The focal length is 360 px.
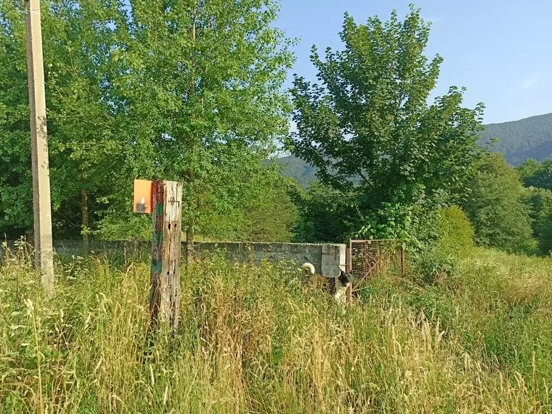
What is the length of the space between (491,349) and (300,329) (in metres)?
2.54

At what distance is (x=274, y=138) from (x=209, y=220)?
2.36 m

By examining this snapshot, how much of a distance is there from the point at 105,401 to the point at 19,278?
155 cm

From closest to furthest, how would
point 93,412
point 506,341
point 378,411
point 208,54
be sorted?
point 93,412 < point 378,411 < point 506,341 < point 208,54

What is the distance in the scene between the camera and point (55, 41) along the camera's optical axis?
9.22 metres

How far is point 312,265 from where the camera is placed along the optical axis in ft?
23.5

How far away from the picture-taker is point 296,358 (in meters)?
2.95

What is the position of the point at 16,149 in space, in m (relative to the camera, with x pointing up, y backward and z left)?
(1.50, -9.42, 6.75)

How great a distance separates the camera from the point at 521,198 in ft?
143

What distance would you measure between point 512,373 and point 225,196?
18.2ft

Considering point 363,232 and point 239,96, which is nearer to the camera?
point 239,96

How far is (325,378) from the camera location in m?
2.72

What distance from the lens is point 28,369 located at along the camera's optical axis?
2.37 m

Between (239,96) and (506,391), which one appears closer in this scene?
(506,391)

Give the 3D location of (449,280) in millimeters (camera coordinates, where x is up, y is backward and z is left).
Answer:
(-1643, -8128, -3889)

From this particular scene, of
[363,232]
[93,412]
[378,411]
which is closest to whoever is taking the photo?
[93,412]

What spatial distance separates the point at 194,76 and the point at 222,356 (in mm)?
5832

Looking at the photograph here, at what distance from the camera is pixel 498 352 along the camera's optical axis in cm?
422

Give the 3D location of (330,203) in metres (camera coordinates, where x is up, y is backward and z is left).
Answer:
(0.12, -10.93, -1.64)

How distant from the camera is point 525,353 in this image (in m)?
3.79

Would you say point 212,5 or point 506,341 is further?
point 212,5

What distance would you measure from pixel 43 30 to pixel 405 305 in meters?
10.3

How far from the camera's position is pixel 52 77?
317 inches
